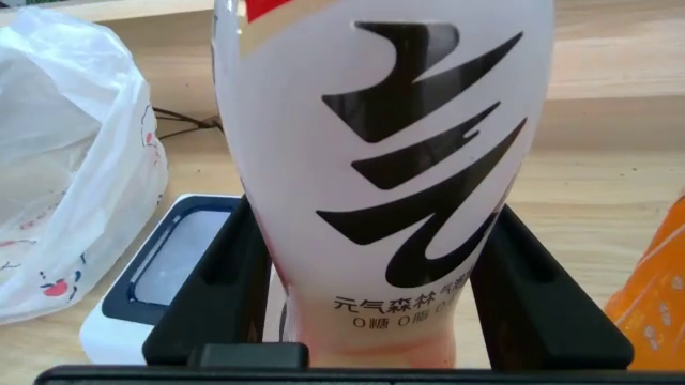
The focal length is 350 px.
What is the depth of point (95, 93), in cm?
35.4
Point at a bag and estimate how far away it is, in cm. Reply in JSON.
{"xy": [62, 222], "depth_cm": 24.9}
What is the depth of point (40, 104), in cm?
39.9
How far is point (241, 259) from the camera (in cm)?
8.7
